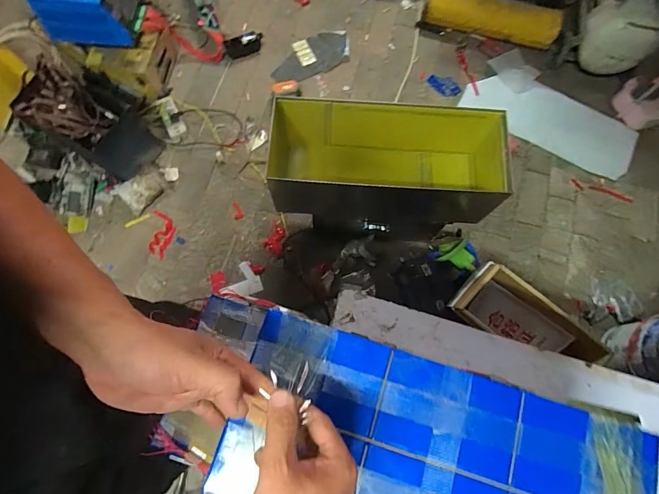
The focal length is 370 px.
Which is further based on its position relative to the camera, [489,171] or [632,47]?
[632,47]

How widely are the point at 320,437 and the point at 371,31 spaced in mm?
1835

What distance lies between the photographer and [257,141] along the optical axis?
5.111 feet

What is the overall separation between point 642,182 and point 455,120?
101.2 cm

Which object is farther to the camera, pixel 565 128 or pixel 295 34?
pixel 295 34

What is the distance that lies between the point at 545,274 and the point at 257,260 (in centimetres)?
112.7

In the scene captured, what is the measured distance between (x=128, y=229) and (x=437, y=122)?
1206 mm

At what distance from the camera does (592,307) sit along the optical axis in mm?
1414

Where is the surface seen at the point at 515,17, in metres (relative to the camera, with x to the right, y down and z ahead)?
(0.789, -0.977, 1.574)

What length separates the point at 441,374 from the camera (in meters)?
0.411

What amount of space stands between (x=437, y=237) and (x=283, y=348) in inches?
42.99

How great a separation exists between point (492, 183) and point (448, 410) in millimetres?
1026

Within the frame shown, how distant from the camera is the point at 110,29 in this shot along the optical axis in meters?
1.395

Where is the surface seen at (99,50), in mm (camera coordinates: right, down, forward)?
(-917, -787, 1480)

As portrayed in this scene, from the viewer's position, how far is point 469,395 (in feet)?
1.326

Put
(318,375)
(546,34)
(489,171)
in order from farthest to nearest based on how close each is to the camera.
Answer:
(546,34) > (489,171) > (318,375)

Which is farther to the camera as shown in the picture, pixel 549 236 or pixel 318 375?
pixel 549 236

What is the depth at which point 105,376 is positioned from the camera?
0.932 feet

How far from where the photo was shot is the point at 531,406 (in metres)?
0.403

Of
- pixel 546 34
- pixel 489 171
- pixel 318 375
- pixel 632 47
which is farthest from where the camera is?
pixel 546 34

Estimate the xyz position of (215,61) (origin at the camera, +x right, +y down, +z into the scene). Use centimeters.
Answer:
(-50.3, -82.2, 164.1)

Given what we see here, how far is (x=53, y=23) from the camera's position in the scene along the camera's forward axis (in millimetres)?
1383

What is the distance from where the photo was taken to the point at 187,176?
1.546 meters
